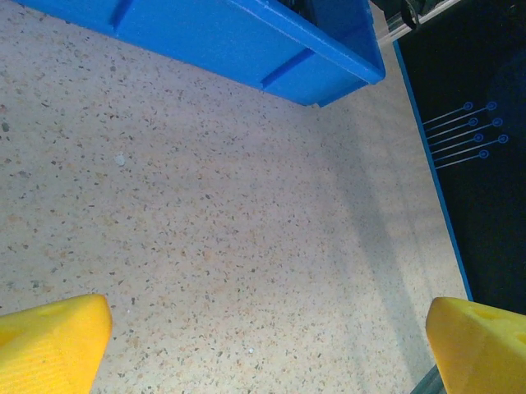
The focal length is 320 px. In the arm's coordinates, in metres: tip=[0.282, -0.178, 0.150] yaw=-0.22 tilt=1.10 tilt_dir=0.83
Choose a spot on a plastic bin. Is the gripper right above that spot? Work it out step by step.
Plastic bin: at (256, 43)
Where the gripper would land: (102, 321)
Error right in the picture: about 0.055 m
Error up in the picture: about 0.215 m
Picture right, in the arm's axes = (cos(yaw), sin(yaw)) = (cos(-0.22), sin(-0.22)) = (0.976, -0.218)
Picture up, in the arm's axes = (-sin(yaw), cos(yaw)) = (0.218, 0.976)
Move = error right * picture right + error up * picture up = 0.055 * (0.976, -0.218) + 0.215 * (0.218, 0.976) = (0.101, 0.198) m
Target = tip + move = (0.282, -0.178) + (0.101, 0.198) = (0.383, 0.020) m
Distance to move = sqrt(0.101^2 + 0.198^2) = 0.222 m
Lined up (within 0.02 m)? 0.222 >= 0.02, so no
